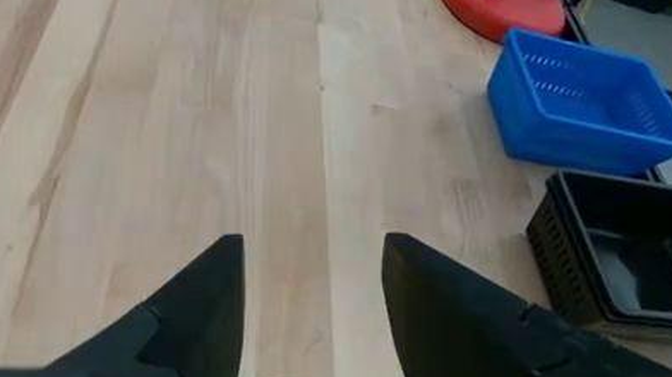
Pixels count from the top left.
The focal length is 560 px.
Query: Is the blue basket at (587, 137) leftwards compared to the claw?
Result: no
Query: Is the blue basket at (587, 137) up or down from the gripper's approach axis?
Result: down
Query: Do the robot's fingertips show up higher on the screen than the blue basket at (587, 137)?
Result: no
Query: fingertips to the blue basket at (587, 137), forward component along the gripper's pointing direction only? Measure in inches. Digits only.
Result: 13.2
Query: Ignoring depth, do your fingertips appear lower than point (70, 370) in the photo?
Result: no
